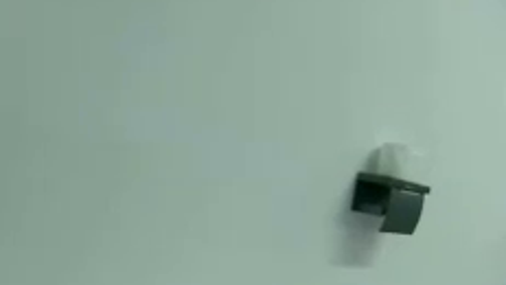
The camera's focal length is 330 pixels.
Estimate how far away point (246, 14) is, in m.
0.67
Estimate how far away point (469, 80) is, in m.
1.11
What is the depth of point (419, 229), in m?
0.96
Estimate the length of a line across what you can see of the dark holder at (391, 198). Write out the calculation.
Actual size ≈ 17.2 cm
Edge pixels: (354, 196), (420, 212)
Size in pixels = √((420 − 354)² + (212 − 196)²) = 68 px
